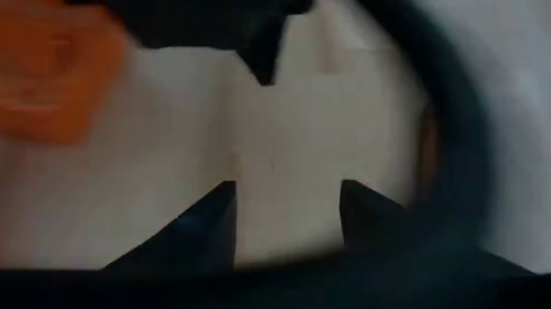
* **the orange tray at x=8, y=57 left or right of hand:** left
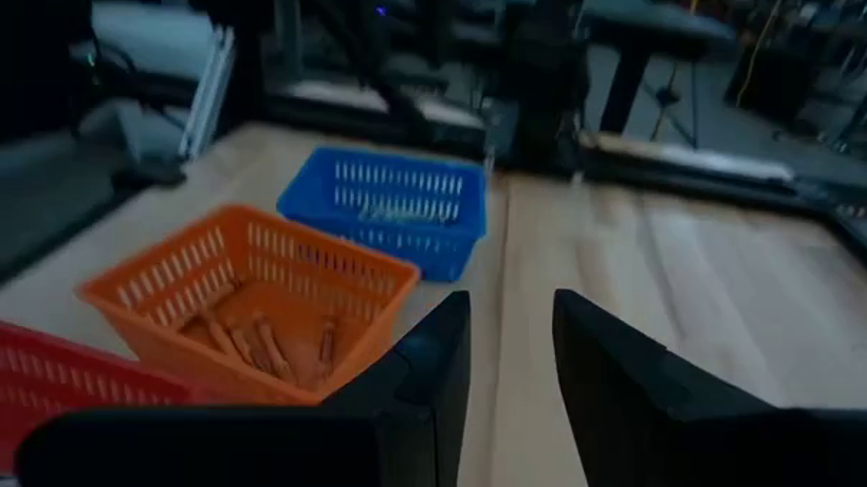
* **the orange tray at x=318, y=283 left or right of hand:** left
